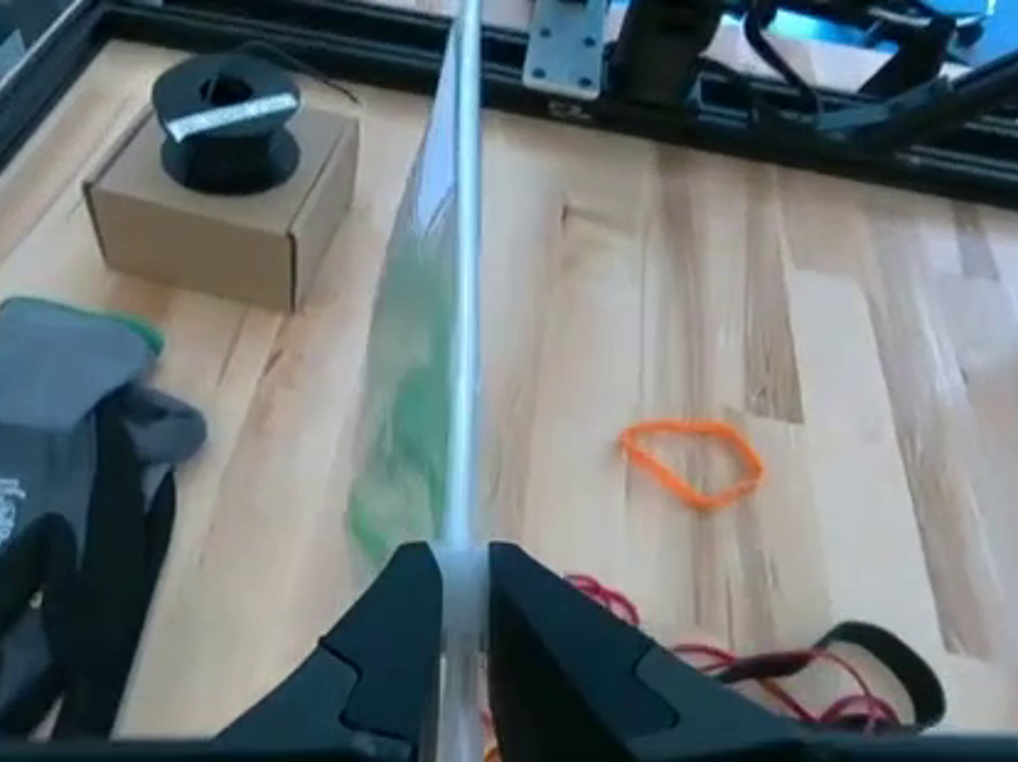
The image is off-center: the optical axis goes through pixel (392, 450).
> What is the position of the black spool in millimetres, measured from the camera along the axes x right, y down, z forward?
(-77, -164, 368)
